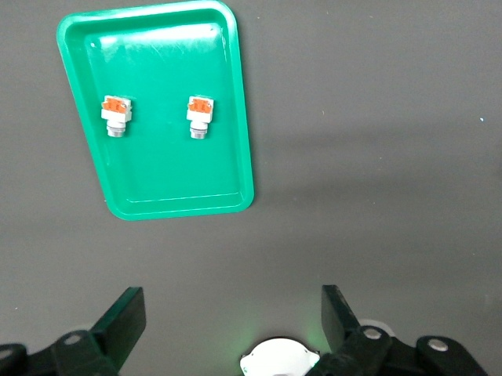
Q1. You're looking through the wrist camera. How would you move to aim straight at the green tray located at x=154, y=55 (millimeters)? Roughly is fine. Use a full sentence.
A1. Pointing the fingers straight at the green tray calls for a shift of 145 millimeters left and 247 millimeters up.

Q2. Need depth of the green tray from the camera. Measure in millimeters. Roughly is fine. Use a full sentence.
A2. Seen from the camera, the green tray lies at a depth of 472 millimeters.

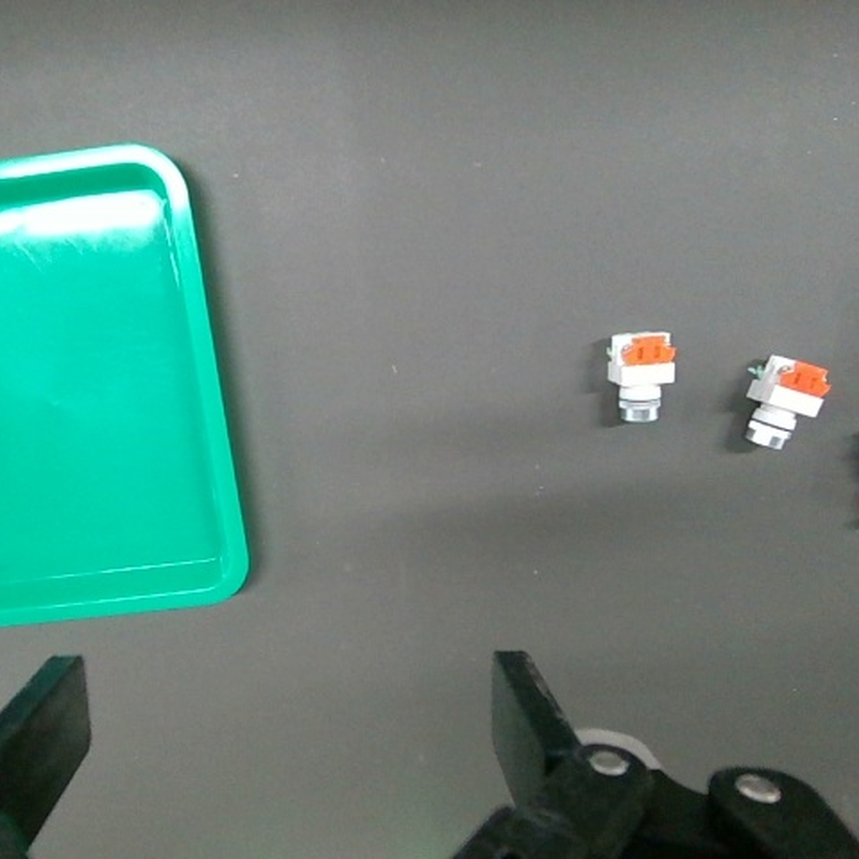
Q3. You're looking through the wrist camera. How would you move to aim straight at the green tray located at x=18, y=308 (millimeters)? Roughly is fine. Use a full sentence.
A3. Pointing the fingers straight at the green tray calls for a shift of 223 millimeters left and 126 millimeters up.

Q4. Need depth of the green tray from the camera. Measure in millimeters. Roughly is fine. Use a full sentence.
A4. Seen from the camera, the green tray lies at a depth of 505 millimeters.

